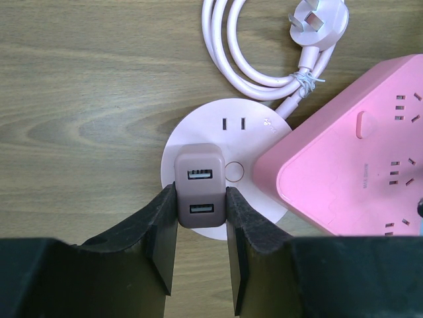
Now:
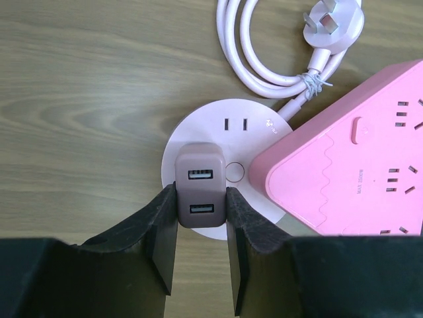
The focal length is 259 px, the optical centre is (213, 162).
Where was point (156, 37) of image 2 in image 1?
[57, 40]
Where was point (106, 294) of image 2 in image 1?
on the gripper
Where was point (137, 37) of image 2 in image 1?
[37, 43]
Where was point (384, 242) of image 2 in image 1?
on the gripper
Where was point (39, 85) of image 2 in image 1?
out of view
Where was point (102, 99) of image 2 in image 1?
[12, 112]
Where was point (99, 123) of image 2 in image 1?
[13, 137]
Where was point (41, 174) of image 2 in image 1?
out of view
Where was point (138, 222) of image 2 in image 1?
on the gripper
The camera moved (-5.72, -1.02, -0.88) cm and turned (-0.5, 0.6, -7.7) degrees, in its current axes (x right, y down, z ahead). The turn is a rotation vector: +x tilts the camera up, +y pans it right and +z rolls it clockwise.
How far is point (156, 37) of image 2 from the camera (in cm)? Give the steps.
Match in image 1: (57, 40)
Lens distortion: small
With the camera's turn undone = (57, 40) rotated by (0.5, -0.6, 7.7) degrees = (71, 16)
Shift in x = 71 - 156 = -85 px
Pixels from centre = 71 - 213 = -142 px
Depth = (focal length * move right - pixels from centre * move ahead) / shift = (259 * (-5.72) - (-142) * (-0.88)) / (-85) = (-1481.48 - 124.96) / (-85) = -1606.44 / (-85) = 18.9 cm
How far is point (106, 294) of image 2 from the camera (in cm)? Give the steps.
Match in image 1: it moves with the camera, so can't triangulate
Depth by eye ≈ 3.3 cm
